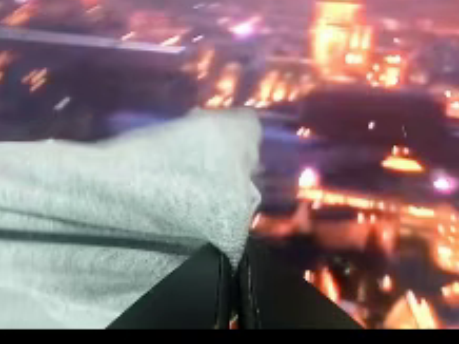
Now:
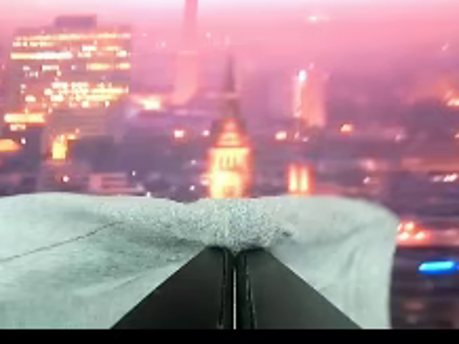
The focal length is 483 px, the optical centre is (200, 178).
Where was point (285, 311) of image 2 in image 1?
on the gripper
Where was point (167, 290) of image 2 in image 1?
on the gripper
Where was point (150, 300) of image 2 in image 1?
on the gripper
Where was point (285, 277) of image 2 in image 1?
on the gripper
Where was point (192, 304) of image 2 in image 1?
on the gripper
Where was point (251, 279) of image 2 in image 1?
on the gripper
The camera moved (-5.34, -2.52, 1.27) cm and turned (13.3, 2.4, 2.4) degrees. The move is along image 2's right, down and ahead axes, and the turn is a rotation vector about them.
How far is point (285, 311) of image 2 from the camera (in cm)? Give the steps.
Same point in image 1: it moves with the camera, so can't triangulate
Depth by eye ≈ 11.0 cm
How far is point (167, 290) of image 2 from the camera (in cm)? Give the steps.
Same point in image 1: it moves with the camera, so can't triangulate
Depth by eye ≈ 12.0 cm
